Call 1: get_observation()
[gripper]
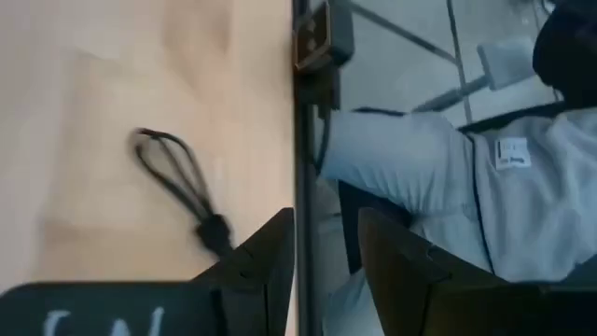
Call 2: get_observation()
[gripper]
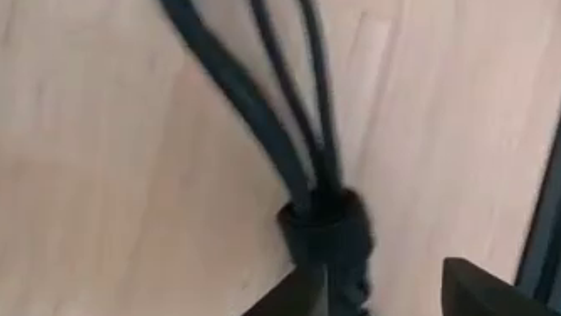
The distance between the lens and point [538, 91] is 15.9 centimetres.
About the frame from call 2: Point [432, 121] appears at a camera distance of 15.1 centimetres.
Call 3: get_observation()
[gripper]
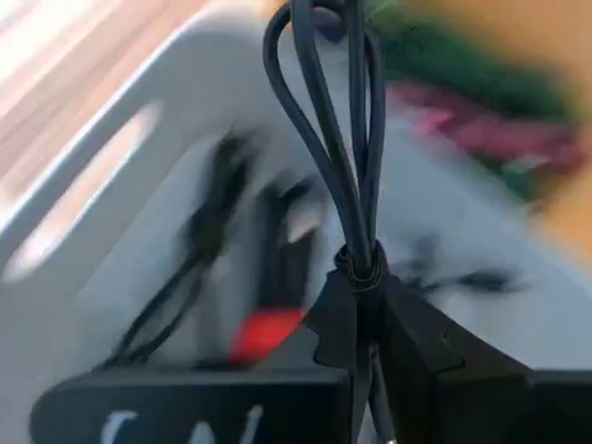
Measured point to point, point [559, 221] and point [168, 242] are 21.3 centimetres apart.
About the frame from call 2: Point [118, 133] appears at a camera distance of 12.9 centimetres.
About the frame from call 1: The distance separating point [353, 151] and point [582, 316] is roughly 55.5 centimetres.
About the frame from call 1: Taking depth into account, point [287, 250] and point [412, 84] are 176.3 centimetres apart.
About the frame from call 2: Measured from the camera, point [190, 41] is 12.4 centimetres away.
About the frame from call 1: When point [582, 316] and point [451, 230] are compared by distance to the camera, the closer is point [582, 316].
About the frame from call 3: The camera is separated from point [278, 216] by 17.7 centimetres.
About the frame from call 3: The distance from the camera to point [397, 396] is 7.8 centimetres.
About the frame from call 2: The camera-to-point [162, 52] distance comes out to 13.0 centimetres.
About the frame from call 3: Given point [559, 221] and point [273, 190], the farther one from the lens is point [559, 221].
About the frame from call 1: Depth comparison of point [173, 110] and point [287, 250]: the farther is point [173, 110].
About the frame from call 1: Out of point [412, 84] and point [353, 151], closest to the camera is point [353, 151].
